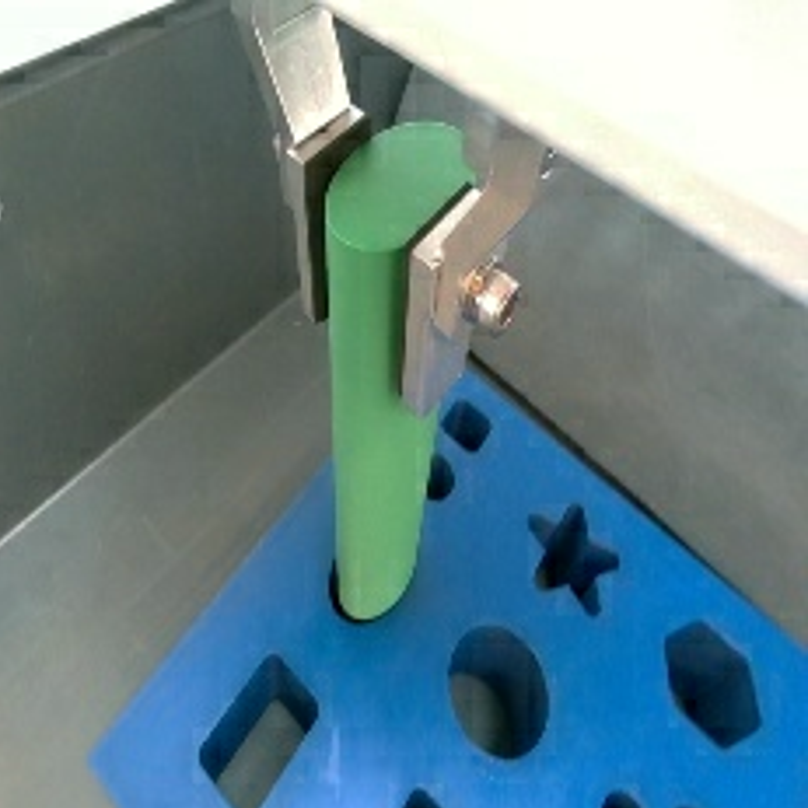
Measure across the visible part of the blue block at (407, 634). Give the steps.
Actual size ≈ 27.1 cm
Opposite edges: (187, 634), (781, 634)
Size in pixels = 781 − 187 = 594 px
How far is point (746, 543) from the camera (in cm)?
30.8
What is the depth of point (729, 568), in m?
0.312
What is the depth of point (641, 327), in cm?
32.9
